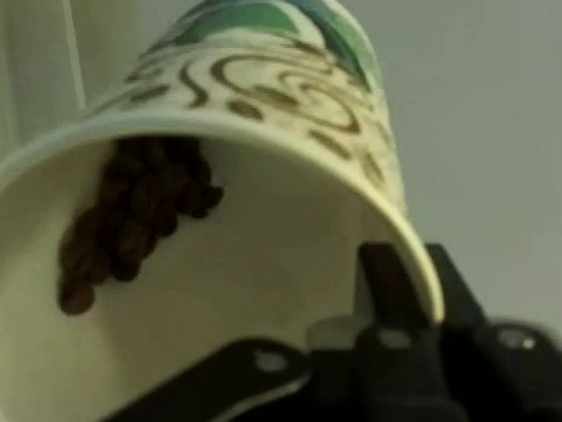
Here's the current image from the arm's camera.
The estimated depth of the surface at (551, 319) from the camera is 0.506 m.
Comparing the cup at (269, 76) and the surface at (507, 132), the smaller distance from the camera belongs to the cup at (269, 76).
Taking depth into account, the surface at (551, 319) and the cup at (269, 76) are 0.386 m apart.
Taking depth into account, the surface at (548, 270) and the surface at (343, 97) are 0.377 m apart.
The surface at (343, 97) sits 0.171 m from the camera.
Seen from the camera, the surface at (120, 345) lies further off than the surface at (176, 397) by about 0.083 m.
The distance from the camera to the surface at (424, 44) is 0.596 m.
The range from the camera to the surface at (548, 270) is 0.516 m.
